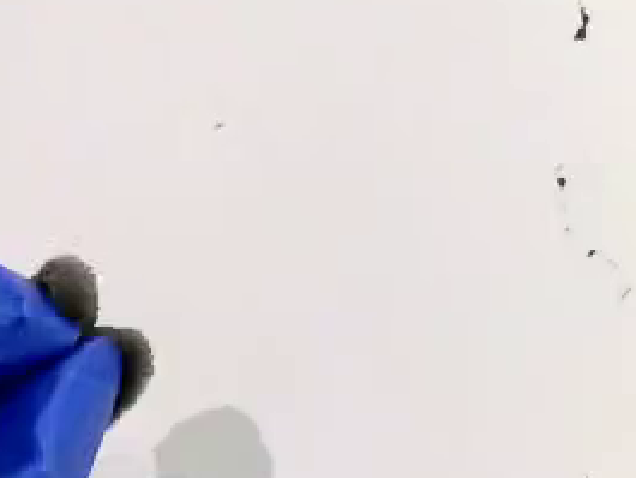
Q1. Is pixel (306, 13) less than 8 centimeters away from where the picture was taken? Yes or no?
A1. No.

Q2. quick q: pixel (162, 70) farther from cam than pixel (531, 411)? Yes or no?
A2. Yes.

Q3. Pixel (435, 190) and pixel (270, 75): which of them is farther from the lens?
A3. Pixel (270, 75).

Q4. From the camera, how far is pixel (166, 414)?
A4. 15.5 centimeters.

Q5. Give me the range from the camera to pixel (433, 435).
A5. 13.0 centimeters.

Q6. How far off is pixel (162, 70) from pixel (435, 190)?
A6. 6.0 centimeters.

